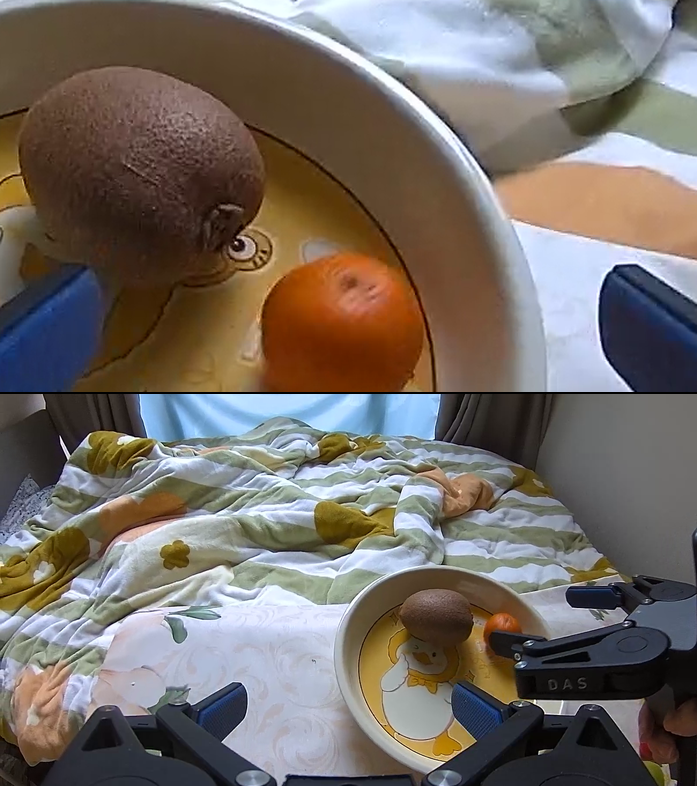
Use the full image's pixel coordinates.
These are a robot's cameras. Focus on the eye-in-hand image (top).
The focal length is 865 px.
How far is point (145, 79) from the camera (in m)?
0.196
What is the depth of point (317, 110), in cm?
22.3
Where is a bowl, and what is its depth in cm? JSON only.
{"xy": [495, 275], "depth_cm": 18.0}
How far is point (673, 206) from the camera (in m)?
0.412
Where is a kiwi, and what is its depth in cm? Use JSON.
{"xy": [142, 191], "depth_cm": 17.7}
